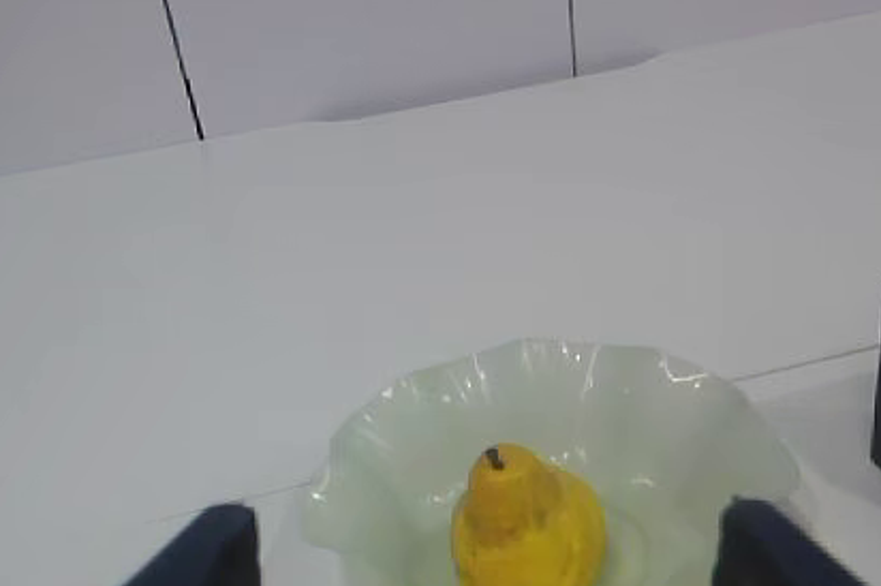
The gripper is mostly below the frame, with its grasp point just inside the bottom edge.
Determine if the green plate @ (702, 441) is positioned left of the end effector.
no

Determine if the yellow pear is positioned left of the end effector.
no

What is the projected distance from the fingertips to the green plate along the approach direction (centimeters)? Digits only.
35.2

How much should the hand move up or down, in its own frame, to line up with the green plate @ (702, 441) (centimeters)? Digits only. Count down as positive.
17.5

